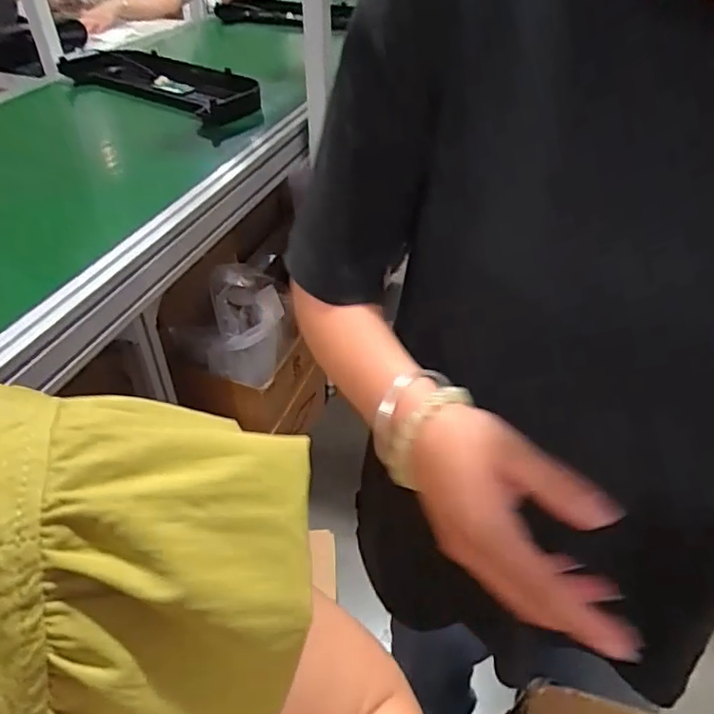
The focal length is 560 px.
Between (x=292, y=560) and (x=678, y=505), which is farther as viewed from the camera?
(x=678, y=505)

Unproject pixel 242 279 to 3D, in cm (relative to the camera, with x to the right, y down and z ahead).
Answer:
(-27.2, -18.4, 133.4)

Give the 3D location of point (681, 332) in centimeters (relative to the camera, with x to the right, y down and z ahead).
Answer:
(20.2, -1.5, 35.0)

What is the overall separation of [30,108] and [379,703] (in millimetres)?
1550

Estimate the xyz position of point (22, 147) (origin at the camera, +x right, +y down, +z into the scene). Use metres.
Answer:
(-0.848, -0.532, 1.427)

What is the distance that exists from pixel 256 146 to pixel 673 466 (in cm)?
85.9

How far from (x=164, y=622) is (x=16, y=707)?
39 millimetres

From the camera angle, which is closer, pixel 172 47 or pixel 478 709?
pixel 478 709

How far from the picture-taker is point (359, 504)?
1.976ft

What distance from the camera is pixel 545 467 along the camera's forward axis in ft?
0.848

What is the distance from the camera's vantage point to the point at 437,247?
40.0 centimetres

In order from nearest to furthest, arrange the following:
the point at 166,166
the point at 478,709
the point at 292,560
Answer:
the point at 292,560 < the point at 478,709 < the point at 166,166

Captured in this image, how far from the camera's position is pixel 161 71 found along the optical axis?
131.0cm

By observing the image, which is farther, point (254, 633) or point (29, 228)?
point (29, 228)

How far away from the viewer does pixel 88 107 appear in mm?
1317

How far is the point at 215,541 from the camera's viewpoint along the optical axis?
15.0 cm

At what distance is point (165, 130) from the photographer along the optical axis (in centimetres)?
125.0

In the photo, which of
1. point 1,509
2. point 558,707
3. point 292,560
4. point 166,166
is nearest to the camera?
point 1,509

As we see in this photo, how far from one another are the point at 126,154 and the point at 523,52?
1263 mm

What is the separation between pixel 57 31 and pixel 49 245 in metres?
0.533

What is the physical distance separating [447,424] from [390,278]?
0.526 ft

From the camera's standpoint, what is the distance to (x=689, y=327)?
34.7 cm

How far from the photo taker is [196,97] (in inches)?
48.00
